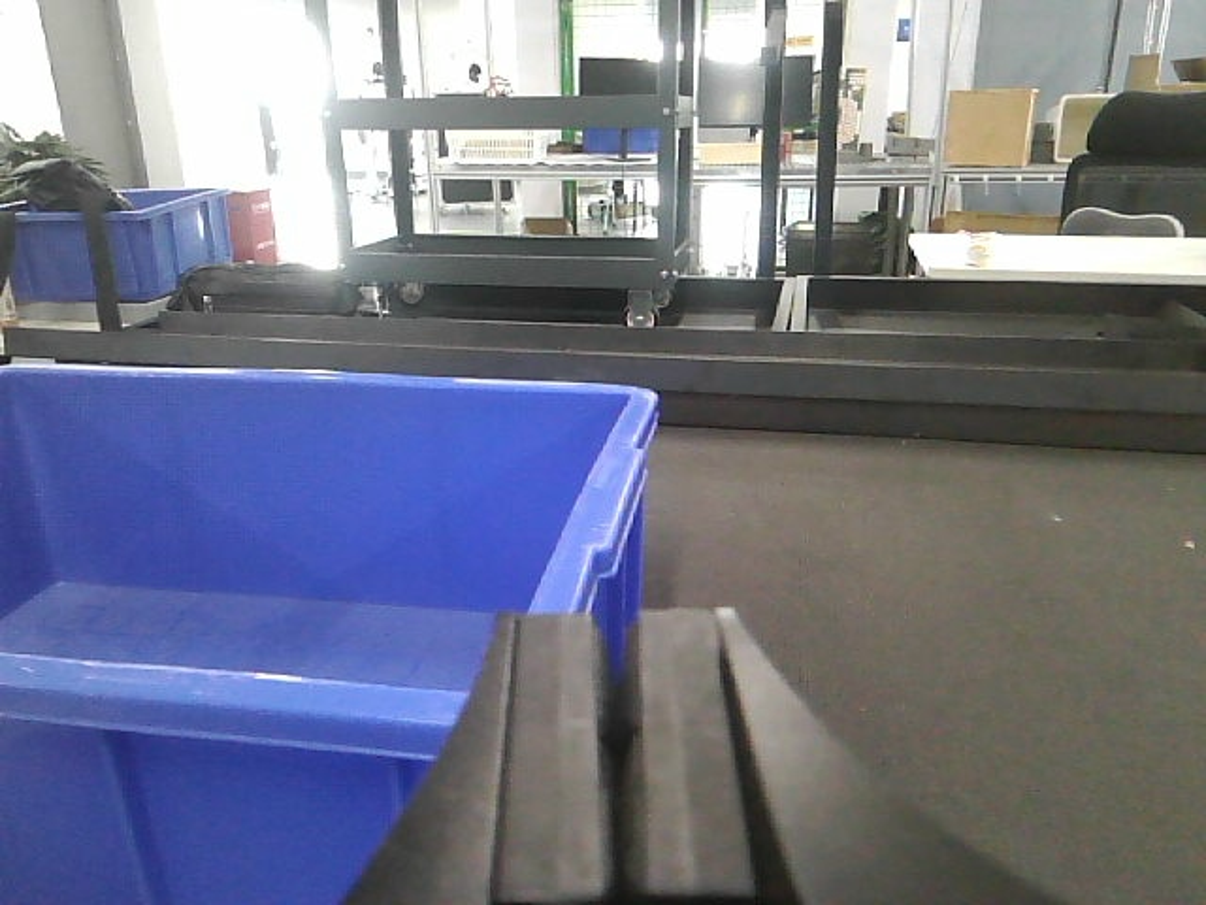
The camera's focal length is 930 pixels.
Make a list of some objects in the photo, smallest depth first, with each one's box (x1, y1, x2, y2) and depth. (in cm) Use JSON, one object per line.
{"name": "blue plastic bin", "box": [0, 366, 656, 905], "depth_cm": 66.8}
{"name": "blue plastic bin", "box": [11, 189, 232, 302], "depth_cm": 181.6}
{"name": "white table", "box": [910, 234, 1206, 285], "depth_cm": 234.6}
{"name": "black office chair", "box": [1061, 92, 1206, 236], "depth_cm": 299.7}

